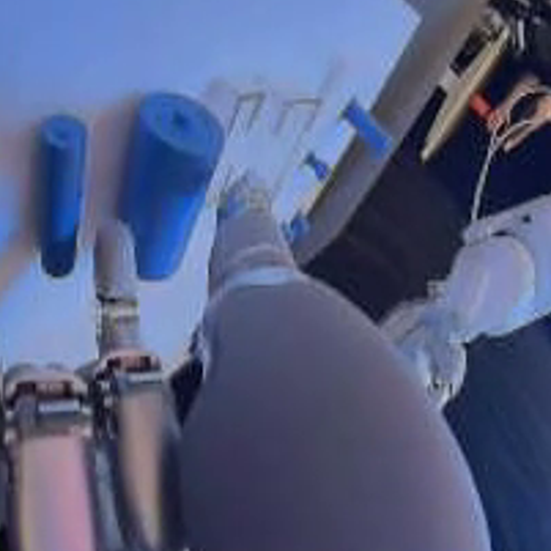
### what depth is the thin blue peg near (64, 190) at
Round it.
about 10 cm

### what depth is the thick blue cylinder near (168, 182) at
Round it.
about 12 cm

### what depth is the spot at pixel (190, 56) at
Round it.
about 13 cm

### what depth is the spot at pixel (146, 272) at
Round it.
about 15 cm

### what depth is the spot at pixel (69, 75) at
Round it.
about 9 cm

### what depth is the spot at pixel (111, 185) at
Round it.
about 14 cm

